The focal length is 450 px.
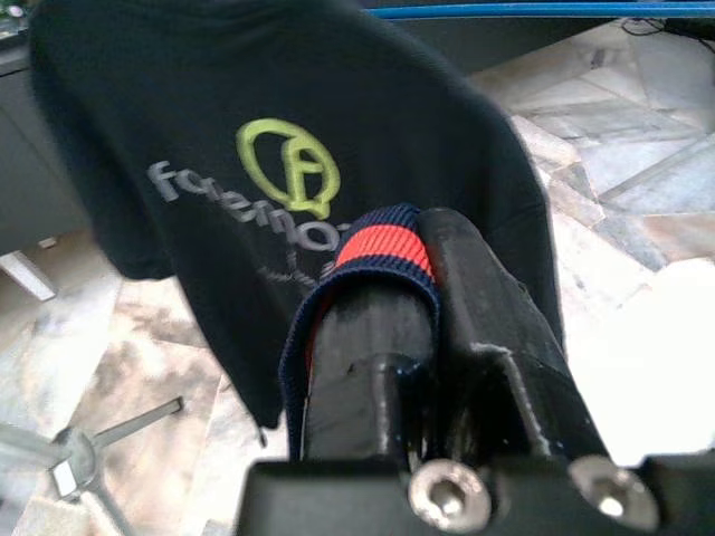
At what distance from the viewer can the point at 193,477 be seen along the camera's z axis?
812mm

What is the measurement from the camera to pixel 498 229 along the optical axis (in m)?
0.219

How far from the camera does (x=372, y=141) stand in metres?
0.240

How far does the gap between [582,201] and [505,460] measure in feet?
4.286

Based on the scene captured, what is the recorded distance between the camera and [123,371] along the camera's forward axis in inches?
38.73

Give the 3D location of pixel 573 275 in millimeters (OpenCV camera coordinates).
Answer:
(497, 21, 1031)

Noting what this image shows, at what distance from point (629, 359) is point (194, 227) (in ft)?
2.795

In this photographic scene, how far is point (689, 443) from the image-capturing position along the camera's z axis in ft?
2.495

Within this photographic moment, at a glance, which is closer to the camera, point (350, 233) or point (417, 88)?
point (350, 233)

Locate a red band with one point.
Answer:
(374, 251)

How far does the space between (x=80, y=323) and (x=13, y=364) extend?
6.18 inches

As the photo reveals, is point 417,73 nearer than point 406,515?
No

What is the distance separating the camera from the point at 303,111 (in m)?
0.251

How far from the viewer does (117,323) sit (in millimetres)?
1080

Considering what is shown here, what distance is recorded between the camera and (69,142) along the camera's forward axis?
360mm

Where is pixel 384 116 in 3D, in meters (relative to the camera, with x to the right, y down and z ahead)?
(0.014, -0.075, 0.225)

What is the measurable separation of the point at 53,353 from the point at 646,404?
1.254m

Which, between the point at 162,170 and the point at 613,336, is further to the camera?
the point at 613,336
